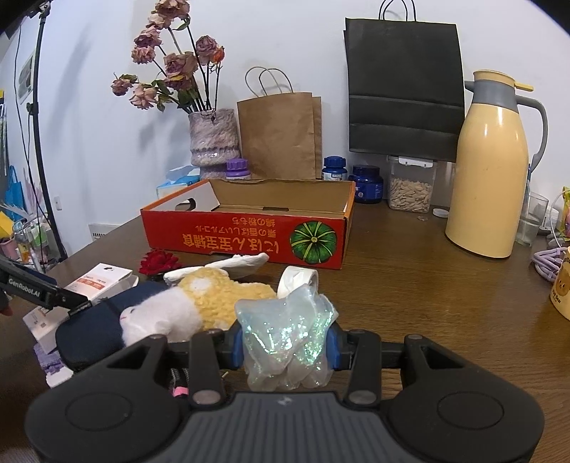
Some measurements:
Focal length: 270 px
**Camera distance of the plush toy at (185, 313)?
1) 0.186m 2) 0.347m**
1

**camera to the cup at (285, 342) distance pls
1) 0.115m 2) 0.065m**
1

**Which of these two is further from the camera: the wooden table at (410, 285), pixel (236, 83)?
1) the wooden table at (410, 285) 2) pixel (236, 83)**
2

**I'd like the distance from the camera to pixel (183, 120).
1) 0.225m 2) 0.330m 3) 0.707m 4) 0.483m**
3

**From the camera, how far is pixel (272, 281)?
1) 0.624m 2) 0.159m 3) 0.315m 4) 1.236m**
3

**pixel (307, 195) or pixel (328, 306) nearer to camera
1) pixel (328, 306) 2) pixel (307, 195)**
1

**Give the depth of pixel (407, 126) relative to the camera.
1) 0.663m 2) 0.449m**
2

**depth of pixel (437, 350)
1) 0.076m 2) 0.130m**
1

